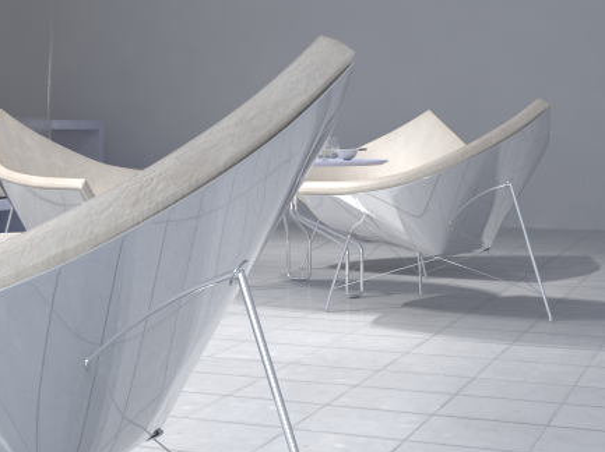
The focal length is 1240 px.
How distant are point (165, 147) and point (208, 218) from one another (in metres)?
8.20

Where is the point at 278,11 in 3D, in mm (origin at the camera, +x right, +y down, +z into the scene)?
(-171, -1586, 9135)

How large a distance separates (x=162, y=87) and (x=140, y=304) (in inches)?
324

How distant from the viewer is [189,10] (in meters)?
9.36

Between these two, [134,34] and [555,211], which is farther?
[134,34]

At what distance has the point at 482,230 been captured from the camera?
14.8ft

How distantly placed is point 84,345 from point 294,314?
3134mm

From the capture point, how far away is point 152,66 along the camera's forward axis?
9.49 metres

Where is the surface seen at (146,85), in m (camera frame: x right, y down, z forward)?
(-1.21, -1.09, 9.52)

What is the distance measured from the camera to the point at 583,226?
28.1 feet

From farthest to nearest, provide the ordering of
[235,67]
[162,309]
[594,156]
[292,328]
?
1. [235,67]
2. [594,156]
3. [292,328]
4. [162,309]

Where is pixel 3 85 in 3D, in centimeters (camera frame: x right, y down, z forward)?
(-172, -81, 700)

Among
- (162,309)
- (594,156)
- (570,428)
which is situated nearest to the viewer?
(162,309)

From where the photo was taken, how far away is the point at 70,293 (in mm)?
1278

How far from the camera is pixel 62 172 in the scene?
550 cm

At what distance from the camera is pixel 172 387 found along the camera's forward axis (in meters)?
1.60

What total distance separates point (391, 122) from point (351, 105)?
0.32 meters

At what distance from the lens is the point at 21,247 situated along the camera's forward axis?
1.23 meters

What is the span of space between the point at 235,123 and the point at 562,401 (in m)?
1.92

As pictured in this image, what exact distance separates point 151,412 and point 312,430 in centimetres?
119

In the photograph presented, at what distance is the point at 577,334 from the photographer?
4116 millimetres

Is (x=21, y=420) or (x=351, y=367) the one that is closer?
(x=21, y=420)

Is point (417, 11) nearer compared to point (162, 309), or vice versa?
point (162, 309)
